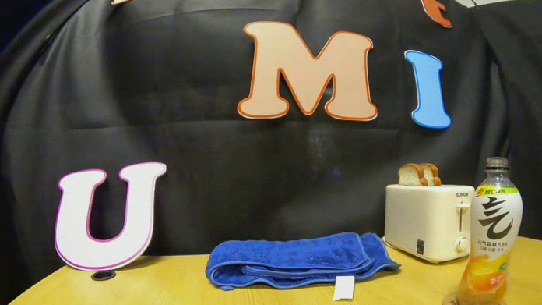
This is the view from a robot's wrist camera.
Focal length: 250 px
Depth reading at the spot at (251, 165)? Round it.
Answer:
65cm
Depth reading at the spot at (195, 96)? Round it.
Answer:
64cm
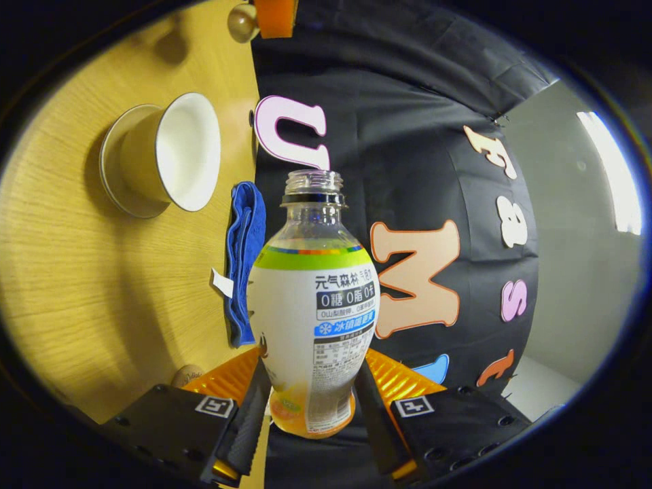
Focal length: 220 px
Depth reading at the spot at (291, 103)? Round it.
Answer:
60cm
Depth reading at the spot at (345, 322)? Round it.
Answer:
8cm
